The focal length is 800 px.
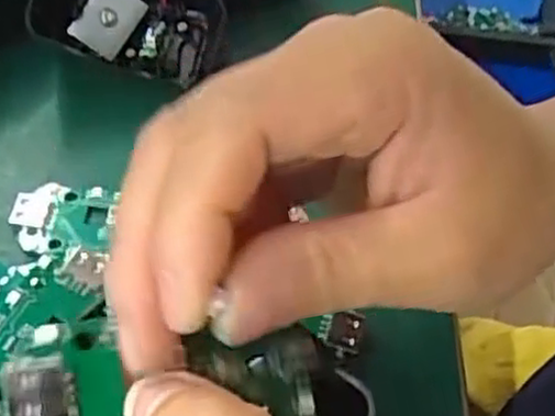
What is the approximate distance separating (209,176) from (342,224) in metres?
0.037

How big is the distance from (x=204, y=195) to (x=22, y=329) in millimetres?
123

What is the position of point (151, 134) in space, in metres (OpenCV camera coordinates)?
(-0.025, -0.014, 0.159)

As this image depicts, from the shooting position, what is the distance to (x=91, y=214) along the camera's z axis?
281mm

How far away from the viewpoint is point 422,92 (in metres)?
0.158

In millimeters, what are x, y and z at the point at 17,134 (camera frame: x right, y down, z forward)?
(-98, -27, 305)

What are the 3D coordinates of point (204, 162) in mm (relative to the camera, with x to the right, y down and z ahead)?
(-13, -8, 142)

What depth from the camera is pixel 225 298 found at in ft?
0.491

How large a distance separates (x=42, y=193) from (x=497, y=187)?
0.172 meters

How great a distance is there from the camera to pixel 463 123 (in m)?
0.163

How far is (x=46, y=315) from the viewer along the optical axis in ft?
0.807

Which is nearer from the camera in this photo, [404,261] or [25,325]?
[404,261]

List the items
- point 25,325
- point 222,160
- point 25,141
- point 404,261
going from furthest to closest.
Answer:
point 25,141, point 25,325, point 404,261, point 222,160

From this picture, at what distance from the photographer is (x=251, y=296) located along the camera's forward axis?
0.152m

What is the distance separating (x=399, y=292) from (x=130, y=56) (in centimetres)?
19.3

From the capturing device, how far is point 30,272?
0.253m

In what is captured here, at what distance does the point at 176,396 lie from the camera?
0.146 metres

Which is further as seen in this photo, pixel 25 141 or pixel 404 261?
pixel 25 141

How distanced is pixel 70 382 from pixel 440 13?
0.664 m

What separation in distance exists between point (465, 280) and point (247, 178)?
5.4 cm

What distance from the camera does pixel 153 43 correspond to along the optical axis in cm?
32.1

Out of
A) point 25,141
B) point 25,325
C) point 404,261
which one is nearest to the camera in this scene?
point 404,261
